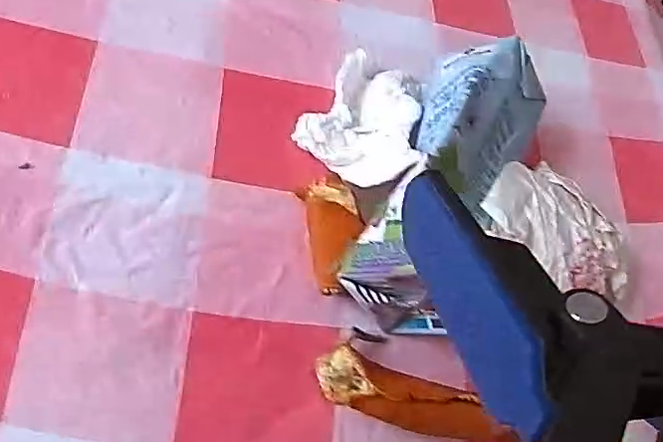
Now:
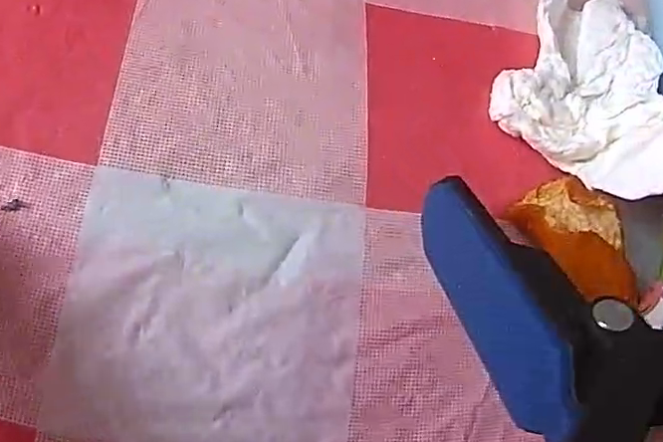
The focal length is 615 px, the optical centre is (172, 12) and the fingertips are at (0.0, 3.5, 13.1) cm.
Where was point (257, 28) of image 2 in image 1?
[158, 79]
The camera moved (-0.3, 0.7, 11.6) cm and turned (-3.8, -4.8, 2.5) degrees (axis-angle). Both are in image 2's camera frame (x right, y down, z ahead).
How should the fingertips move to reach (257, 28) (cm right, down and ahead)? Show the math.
Same point in image 1: (158, 79)
Lens distortion: small
With the camera's turn undone = (158, 79) rotated by (3.8, 4.8, -2.5) degrees = (212, 37)
Parallax in x = 212 − 257 = -45 px
Pixels from centre = 212 − 172 = 40 px
Depth = (focal length × move right − pixels from centre × move ahead) / parallax = (615 × (-0.3) − 40 × 11.6) / (-45) = (-184.5 − 464) / (-45) = -648.5 / (-45) = 14.4 cm
Right of the camera = (x − centre x) × depth / focal length = (257 − 172) × 14.4 / 615 = 2.0 cm
Down from the camera = (y − centre y) × depth / focal length = (28 − 12) × 14.4 / 615 = 0.4 cm
From the fingertips = (right, down, depth) − fingertips = (2.0, 0.4, 14.4) − (0.0, 3.5, 13.1) = (2.0, -3.1, 1.3) cm
Between the fingers? no
